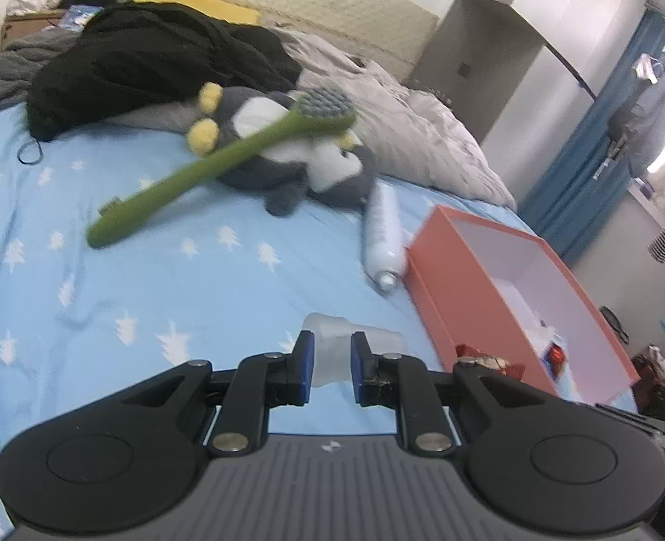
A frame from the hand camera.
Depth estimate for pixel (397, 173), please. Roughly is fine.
Approximately 73cm.
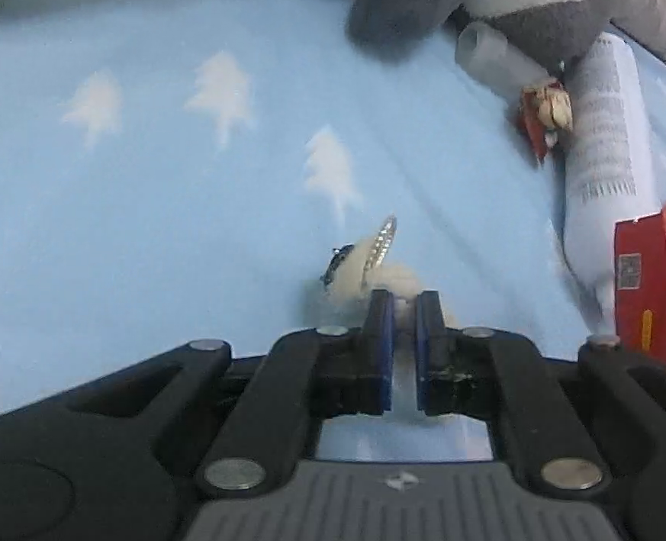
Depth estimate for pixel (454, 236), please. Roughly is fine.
Approximately 26cm.
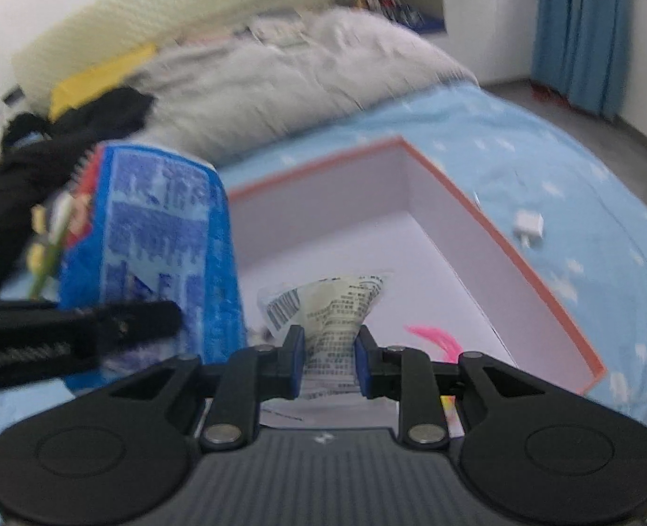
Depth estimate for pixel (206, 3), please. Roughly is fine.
Approximately 135cm.
